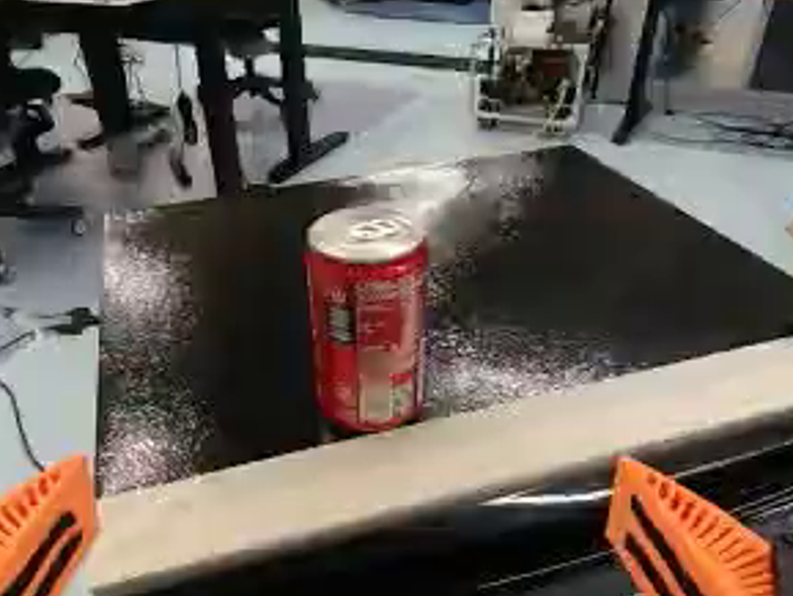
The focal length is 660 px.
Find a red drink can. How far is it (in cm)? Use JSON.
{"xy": [369, 319], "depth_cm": 30.0}
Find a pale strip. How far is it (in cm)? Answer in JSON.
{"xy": [503, 462], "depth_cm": 32.2}
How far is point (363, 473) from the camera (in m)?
0.320
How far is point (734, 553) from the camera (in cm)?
13.8
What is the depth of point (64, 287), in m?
2.005
